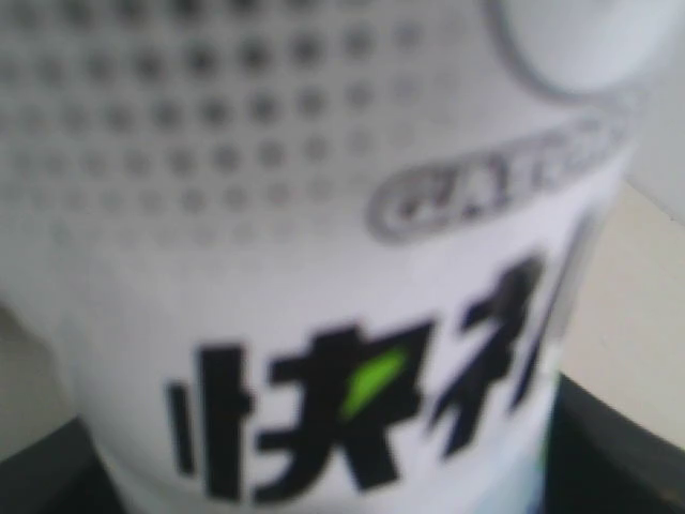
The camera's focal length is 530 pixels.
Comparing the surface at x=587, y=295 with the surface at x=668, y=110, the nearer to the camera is the surface at x=587, y=295.
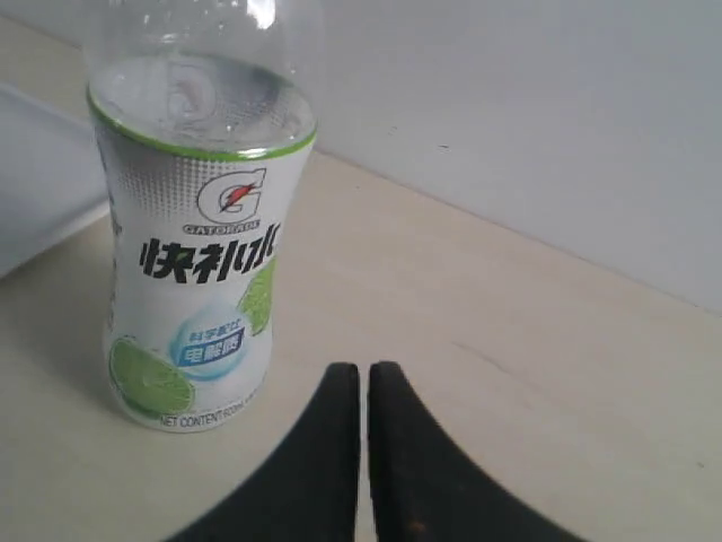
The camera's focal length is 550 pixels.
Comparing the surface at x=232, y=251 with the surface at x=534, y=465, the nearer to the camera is the surface at x=232, y=251.
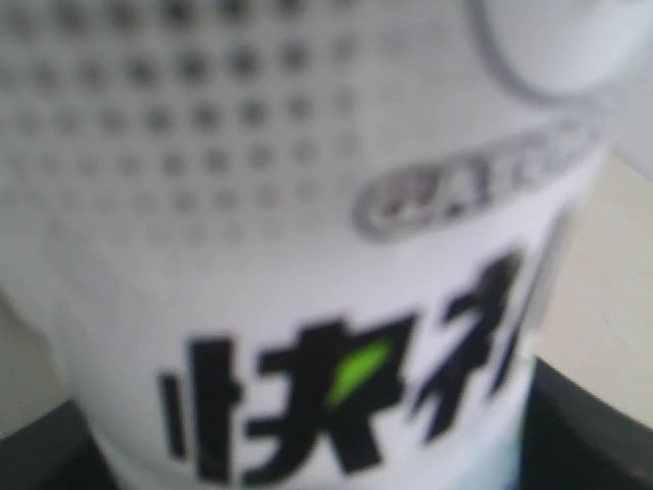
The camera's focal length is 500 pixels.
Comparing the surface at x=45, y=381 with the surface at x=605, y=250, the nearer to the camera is the surface at x=45, y=381.
